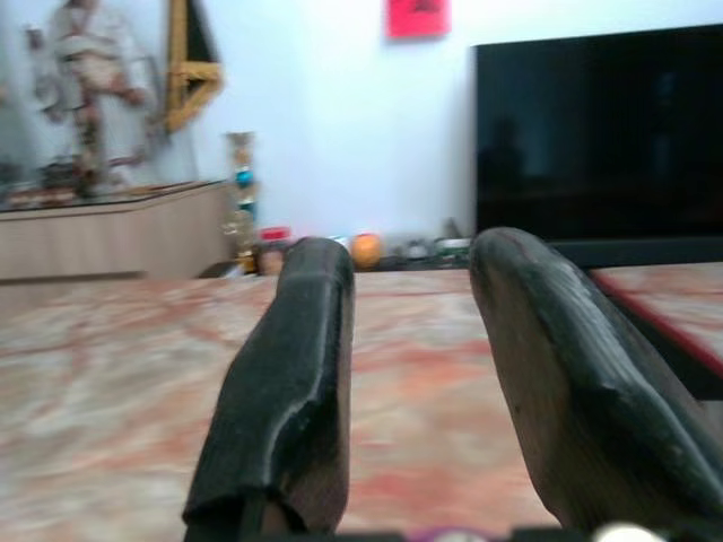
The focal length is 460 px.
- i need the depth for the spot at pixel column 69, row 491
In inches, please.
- around 14.8 in
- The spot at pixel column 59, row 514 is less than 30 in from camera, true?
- yes
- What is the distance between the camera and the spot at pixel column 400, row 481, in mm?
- around 358 mm
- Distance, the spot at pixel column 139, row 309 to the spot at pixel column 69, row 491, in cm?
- around 50.3 cm
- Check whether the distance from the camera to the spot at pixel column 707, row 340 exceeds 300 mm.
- yes
